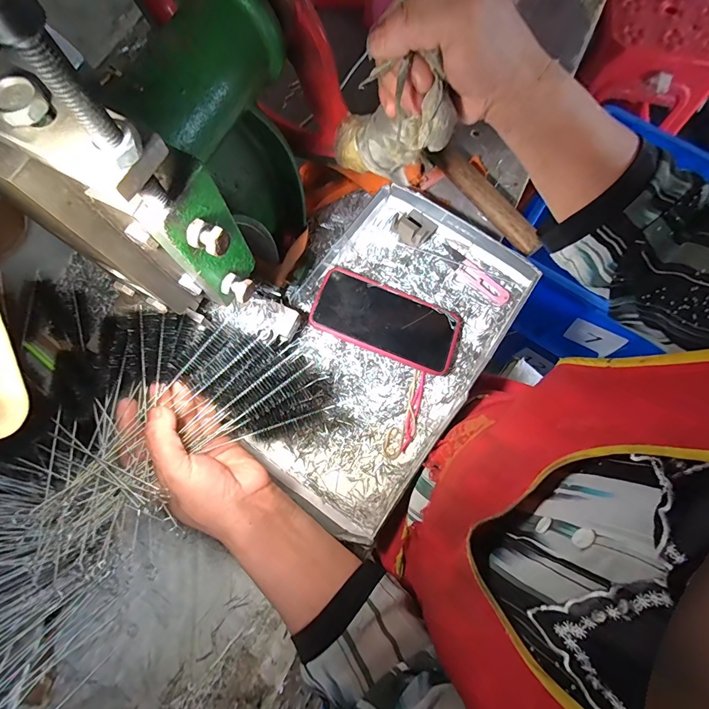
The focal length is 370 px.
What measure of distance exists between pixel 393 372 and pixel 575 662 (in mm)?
278

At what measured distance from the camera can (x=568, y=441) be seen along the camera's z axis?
24.7 cm

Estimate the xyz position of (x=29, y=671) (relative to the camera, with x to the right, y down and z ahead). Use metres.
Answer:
(-0.294, 0.287, 0.335)

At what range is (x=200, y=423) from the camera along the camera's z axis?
1.045ft

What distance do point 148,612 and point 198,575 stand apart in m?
0.055

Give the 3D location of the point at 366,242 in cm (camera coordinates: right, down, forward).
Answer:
(1.5, -13.8, 45.6)

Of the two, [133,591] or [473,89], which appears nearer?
[473,89]

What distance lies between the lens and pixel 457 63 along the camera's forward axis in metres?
0.211

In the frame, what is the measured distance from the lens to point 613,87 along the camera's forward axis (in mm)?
873

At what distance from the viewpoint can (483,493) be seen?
0.957 feet

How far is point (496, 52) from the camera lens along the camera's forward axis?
0.206m

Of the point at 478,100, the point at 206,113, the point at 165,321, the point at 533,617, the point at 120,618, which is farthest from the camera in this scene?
the point at 120,618

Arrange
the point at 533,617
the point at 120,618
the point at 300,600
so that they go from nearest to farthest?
the point at 533,617 → the point at 300,600 → the point at 120,618

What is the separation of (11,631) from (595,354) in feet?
3.342

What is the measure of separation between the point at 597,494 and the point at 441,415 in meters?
0.190

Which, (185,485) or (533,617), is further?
(185,485)

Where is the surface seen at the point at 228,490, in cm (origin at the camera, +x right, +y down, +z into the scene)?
(-9.2, 9.9, 26.9)

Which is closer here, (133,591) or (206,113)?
(206,113)

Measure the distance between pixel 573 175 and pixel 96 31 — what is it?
700 millimetres

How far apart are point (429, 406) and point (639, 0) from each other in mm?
1099

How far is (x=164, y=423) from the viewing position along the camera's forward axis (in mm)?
274

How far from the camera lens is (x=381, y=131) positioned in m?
0.286

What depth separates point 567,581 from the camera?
204 millimetres
